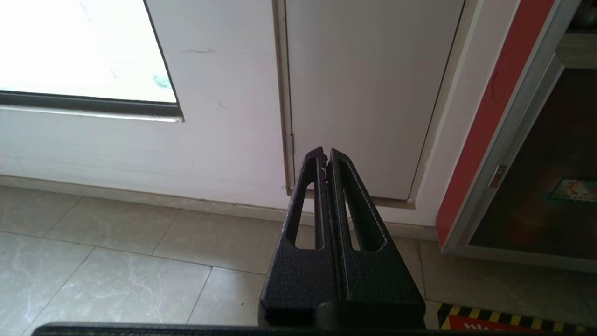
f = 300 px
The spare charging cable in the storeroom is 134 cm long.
> Of point column 219, row 155 and point column 168, row 75, is the latter farther from the camera? Answer in JSON.
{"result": false}
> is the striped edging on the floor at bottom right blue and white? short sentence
No, the striped edging is yellow and black.
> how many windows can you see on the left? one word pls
One
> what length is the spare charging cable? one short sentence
The spare charging cable is 134 cm long.
> How much more distant from the viewpoint is point column 80, row 224 than the plain white panel at column 368, row 94 in inches? Round it. Answer in JSON.
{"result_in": 21}
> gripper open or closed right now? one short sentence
The gripper is closed.
> What's the as-the-crow-flies distance from the plain white panel at column 368, row 94 to point column 168, row 75 in inches? Round it. Answer in JSON.
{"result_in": 28}
